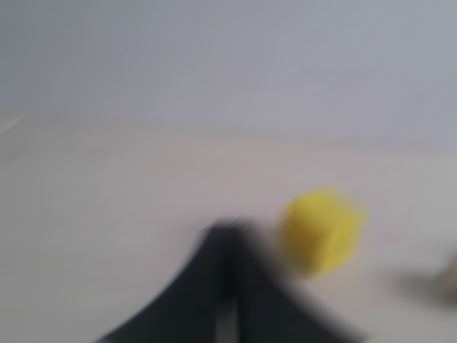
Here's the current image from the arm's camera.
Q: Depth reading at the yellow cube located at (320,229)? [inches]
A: 14.5
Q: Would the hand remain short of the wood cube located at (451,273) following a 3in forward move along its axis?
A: yes
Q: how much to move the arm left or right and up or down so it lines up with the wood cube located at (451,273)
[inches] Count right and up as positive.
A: +9.4, -7.0
